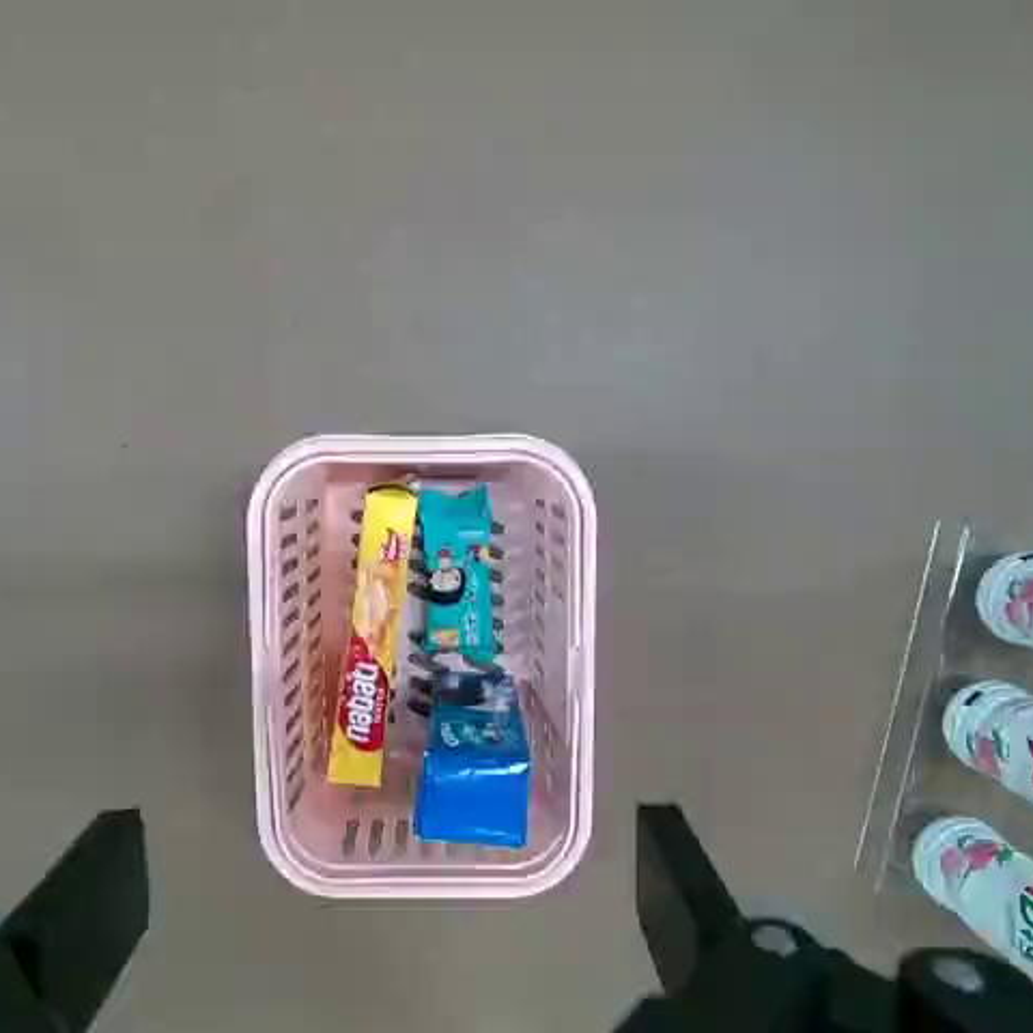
Let's figure out how wide the pink basket is. A rough figure will do.

20 cm

Could you estimate how far the pink basket is from the camera? A rough figure will do.

53 cm

